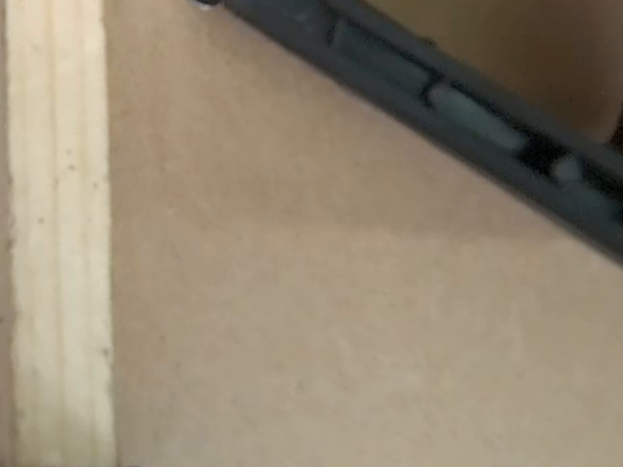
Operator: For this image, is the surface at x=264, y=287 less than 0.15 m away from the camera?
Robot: Yes.
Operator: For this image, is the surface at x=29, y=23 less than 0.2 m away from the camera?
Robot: Yes.
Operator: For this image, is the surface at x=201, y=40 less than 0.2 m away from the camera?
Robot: Yes.
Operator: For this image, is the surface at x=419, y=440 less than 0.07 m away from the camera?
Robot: No.
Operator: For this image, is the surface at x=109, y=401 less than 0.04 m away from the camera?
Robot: No.
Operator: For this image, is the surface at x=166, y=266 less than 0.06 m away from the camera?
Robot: No.
